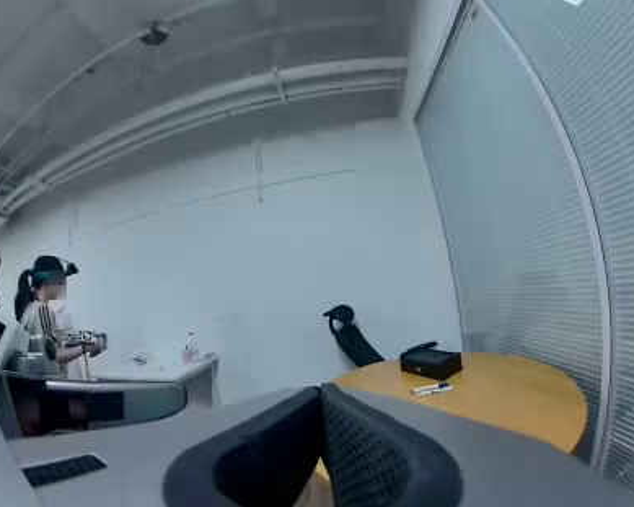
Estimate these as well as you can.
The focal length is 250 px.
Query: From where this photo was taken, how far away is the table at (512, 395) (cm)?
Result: 65.6 cm.
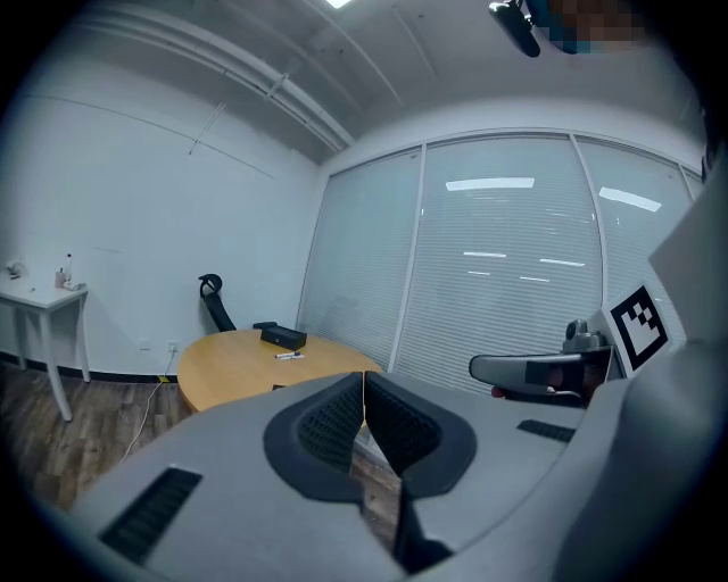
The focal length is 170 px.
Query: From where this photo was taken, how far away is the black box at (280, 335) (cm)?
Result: 100.1 cm.
